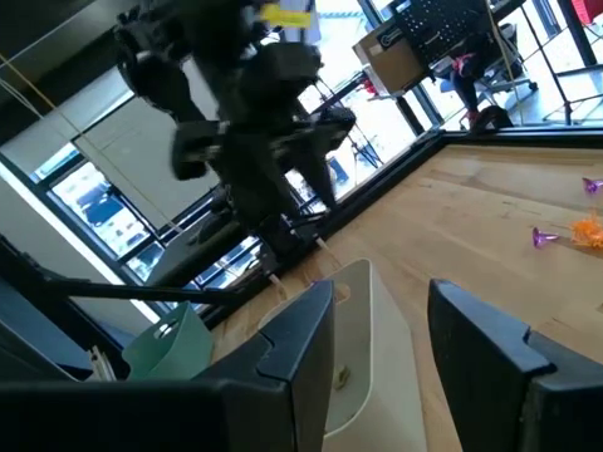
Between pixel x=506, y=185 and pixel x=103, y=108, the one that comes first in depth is pixel x=506, y=185.
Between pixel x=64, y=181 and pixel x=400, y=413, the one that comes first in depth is pixel x=400, y=413.
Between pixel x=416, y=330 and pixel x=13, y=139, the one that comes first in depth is pixel x=416, y=330.
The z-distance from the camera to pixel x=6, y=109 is 3.57 m.
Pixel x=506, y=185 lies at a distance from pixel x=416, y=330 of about 0.24 m.
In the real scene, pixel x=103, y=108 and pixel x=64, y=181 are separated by 0.69 m, point to point.
